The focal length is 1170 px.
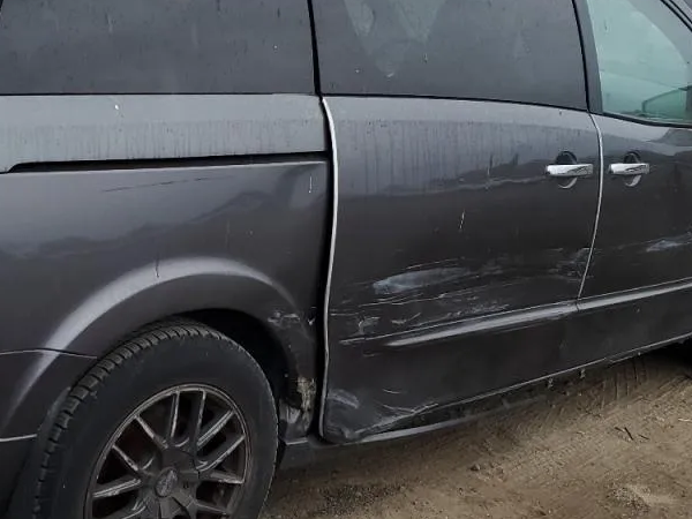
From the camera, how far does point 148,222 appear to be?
101 inches

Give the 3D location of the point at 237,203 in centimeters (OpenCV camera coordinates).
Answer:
(-26, -13, 275)

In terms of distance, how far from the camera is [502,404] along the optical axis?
390 centimetres

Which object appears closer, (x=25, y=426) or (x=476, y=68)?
(x=25, y=426)

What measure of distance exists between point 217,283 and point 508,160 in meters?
1.14

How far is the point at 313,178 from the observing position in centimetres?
293

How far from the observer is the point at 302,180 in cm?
291

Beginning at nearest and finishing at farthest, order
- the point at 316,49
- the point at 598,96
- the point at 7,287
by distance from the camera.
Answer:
1. the point at 7,287
2. the point at 316,49
3. the point at 598,96

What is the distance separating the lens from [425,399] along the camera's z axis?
11.4 ft

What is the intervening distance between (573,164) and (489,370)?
0.69 metres

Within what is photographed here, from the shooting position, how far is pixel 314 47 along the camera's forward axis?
2997 millimetres

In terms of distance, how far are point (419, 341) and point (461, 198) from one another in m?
0.42

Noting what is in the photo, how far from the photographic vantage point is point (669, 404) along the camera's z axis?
4.95 m

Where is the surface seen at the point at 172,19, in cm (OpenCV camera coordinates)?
(-40, -56, 270)

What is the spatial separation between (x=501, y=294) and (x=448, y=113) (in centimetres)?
62

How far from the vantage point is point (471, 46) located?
348 centimetres

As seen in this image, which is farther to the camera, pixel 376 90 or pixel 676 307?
pixel 676 307

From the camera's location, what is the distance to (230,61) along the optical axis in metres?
2.80

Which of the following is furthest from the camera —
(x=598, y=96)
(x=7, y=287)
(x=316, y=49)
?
(x=598, y=96)

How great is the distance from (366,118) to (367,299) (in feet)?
1.57

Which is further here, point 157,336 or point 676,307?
point 676,307

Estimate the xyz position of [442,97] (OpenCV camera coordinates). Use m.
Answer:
(0.26, -0.45, 3.33)

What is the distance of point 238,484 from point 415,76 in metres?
1.21
